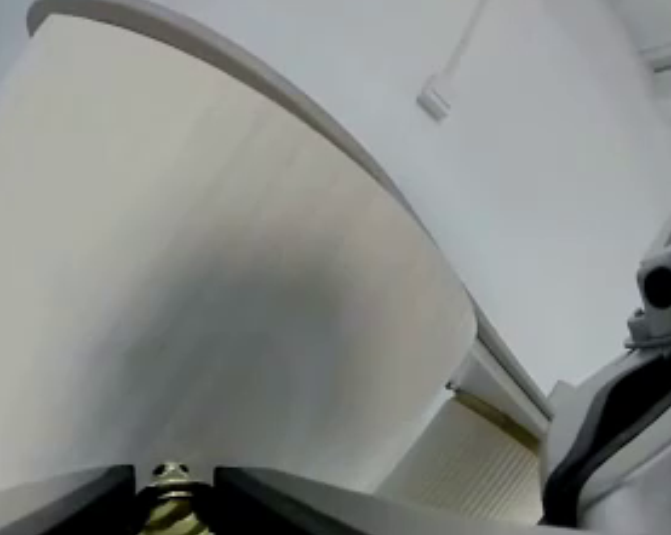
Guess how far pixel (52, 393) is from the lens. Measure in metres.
About 0.09 m.

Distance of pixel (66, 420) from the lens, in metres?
Pixel (66, 420) sits about 0.09 m away.

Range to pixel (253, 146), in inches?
5 in, roughly.

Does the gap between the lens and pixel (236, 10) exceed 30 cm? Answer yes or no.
yes

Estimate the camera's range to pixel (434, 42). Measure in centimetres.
101 cm or so.

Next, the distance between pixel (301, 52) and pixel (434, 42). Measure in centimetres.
Best guess: 42 cm.

